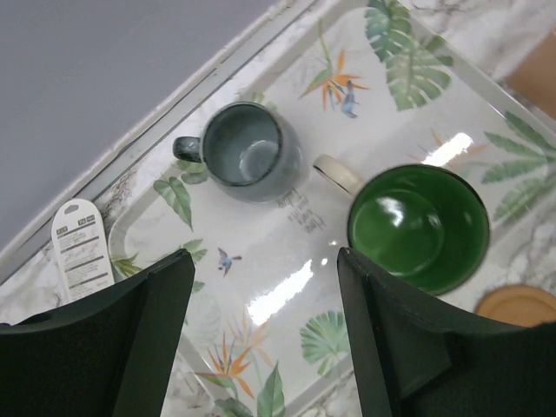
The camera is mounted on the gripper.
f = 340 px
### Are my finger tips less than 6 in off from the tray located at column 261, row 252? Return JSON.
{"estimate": false}

